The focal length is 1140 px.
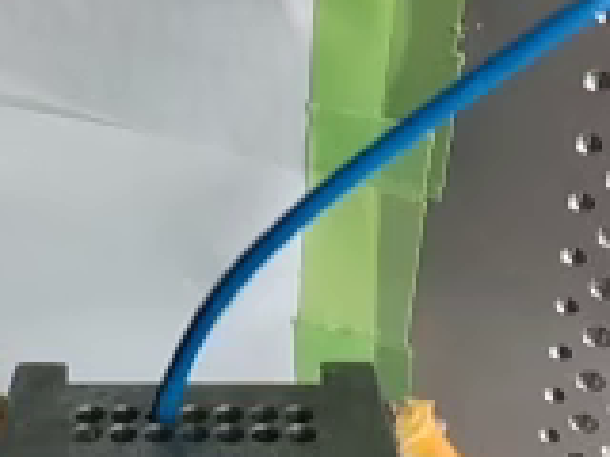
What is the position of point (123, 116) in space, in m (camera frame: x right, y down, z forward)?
(-0.062, -0.039, 0.390)

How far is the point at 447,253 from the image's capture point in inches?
14.49

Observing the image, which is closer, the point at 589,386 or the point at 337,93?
the point at 337,93

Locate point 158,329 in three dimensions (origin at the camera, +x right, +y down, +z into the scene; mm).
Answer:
(-58, 40, 447)

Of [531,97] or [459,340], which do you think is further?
[459,340]

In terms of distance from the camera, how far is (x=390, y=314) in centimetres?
39.2

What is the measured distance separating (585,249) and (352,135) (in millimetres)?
76

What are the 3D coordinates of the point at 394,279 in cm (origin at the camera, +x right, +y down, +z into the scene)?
(2.9, 1.7, 38.3)

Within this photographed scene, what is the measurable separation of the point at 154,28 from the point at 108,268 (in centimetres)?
11.5

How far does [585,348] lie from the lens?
373 millimetres

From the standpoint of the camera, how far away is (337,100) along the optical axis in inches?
13.64

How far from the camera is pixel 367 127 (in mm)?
348

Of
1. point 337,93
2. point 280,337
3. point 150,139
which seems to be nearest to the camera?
point 337,93

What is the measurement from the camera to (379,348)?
404 mm

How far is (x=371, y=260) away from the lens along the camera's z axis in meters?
0.381

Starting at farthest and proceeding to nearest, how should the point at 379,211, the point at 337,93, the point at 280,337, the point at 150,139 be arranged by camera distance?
the point at 280,337 → the point at 150,139 → the point at 379,211 → the point at 337,93

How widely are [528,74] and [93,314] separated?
0.214 meters

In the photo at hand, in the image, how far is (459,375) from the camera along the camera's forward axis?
15.78 inches

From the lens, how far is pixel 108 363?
0.474 metres

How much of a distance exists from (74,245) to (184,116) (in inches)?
3.69

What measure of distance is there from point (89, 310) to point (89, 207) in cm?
5.4

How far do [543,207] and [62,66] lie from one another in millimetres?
166

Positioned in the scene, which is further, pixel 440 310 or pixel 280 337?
pixel 280 337
